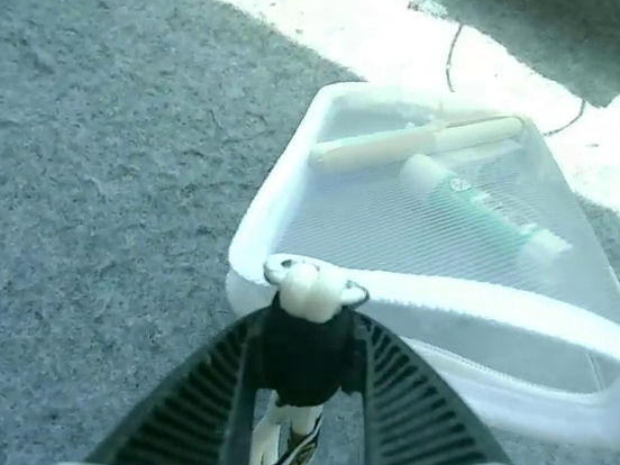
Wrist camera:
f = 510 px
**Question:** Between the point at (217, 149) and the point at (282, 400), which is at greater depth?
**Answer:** the point at (217, 149)

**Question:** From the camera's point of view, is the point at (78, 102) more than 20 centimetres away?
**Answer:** yes

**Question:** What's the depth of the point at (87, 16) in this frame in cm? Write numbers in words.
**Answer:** thirty-three centimetres

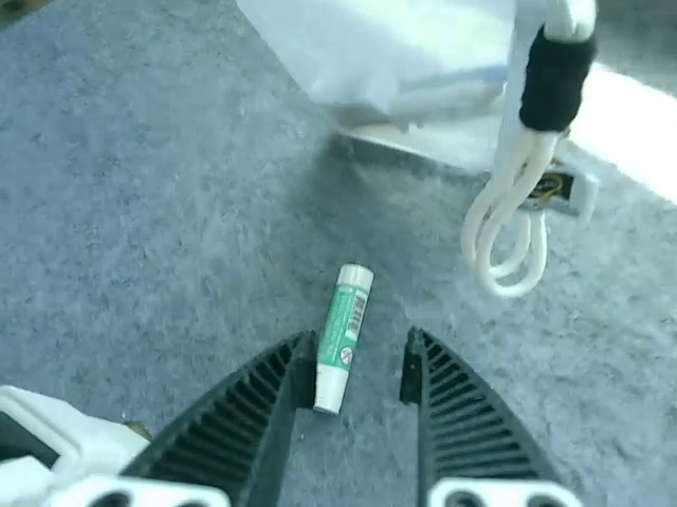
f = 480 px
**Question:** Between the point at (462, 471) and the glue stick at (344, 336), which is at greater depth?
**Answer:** the glue stick at (344, 336)

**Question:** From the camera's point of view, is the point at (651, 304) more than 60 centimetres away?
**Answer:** no

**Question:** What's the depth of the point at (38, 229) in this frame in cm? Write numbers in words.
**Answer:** thirty-four centimetres

